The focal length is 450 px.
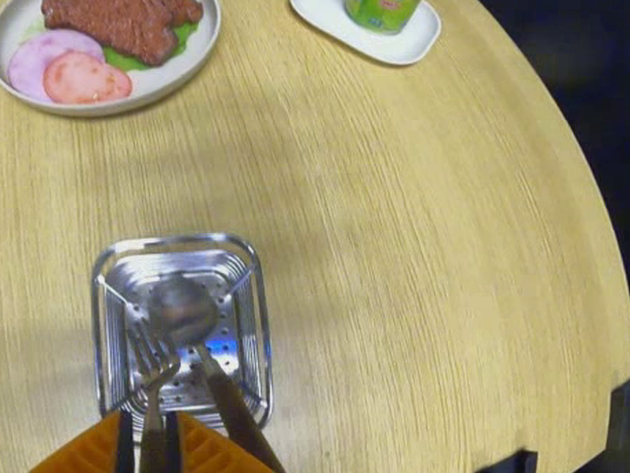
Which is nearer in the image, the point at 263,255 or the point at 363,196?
the point at 263,255

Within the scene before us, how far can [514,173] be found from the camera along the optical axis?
40.1 cm

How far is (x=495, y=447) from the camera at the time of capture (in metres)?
0.324

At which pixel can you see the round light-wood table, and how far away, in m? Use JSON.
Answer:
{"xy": [401, 276], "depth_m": 0.338}

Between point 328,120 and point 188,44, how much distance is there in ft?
0.456

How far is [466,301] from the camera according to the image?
347mm

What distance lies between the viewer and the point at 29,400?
0.246 m

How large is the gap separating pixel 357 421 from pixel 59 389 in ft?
0.695

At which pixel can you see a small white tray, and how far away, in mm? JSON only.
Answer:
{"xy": [404, 47], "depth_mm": 420}

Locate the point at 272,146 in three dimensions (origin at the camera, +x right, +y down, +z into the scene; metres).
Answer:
(-0.030, -0.078, 0.342)

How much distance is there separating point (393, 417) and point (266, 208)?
0.200m

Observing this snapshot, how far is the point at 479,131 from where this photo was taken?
1.327ft

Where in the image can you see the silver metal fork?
(153,377)

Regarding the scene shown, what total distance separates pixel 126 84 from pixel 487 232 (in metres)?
0.325

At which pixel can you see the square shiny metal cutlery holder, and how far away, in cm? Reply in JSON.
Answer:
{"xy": [237, 346], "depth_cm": 29.1}

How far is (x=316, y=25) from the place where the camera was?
15.19 inches

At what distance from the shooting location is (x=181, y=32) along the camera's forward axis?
1.121 ft

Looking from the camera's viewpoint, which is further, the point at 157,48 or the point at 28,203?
the point at 157,48

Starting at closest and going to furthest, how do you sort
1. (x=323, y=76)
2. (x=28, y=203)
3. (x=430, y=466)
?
(x=28, y=203), (x=430, y=466), (x=323, y=76)

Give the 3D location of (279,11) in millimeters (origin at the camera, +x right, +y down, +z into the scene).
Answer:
(-16, -247, 391)

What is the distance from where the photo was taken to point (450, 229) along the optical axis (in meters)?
0.361
